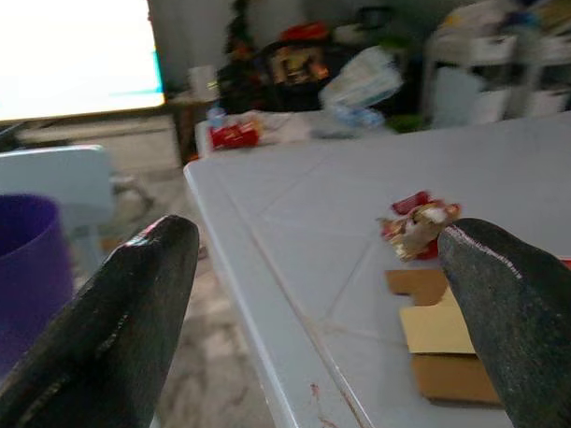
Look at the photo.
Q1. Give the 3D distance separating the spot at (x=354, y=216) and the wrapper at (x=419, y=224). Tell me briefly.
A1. 92 mm

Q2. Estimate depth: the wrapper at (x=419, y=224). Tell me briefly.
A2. The depth is 278 mm.

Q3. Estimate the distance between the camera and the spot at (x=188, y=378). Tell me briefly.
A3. Approximately 1051 mm.

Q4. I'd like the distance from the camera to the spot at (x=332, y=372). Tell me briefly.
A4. I'd say 214 mm.

